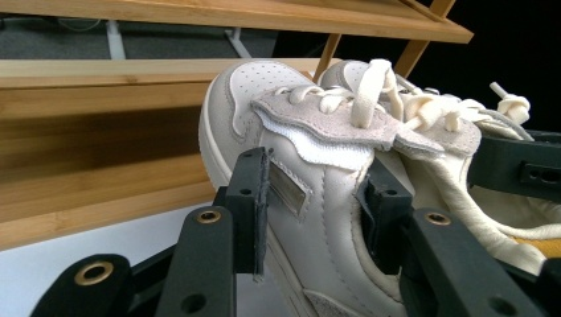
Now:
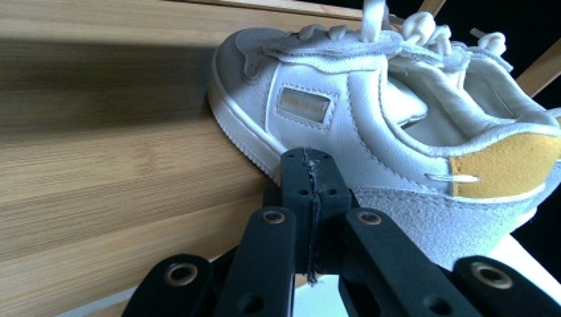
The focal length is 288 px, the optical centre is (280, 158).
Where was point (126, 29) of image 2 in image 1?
out of view
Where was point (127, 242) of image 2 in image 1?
out of view
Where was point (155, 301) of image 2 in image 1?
on the gripper
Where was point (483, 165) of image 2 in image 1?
out of view
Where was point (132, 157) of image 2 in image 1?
out of view
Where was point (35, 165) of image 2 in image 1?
out of view
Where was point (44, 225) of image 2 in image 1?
out of view
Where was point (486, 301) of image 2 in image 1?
on the gripper
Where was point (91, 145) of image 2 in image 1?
out of view
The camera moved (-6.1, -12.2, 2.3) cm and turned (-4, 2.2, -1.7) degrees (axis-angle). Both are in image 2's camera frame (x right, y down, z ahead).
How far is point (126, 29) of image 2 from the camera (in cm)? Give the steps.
Match in image 1: out of view, so can't triangulate
Depth ≈ 18.3 cm
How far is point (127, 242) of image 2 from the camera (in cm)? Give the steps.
Match in image 1: out of view, so can't triangulate
Depth ≈ 9.9 cm
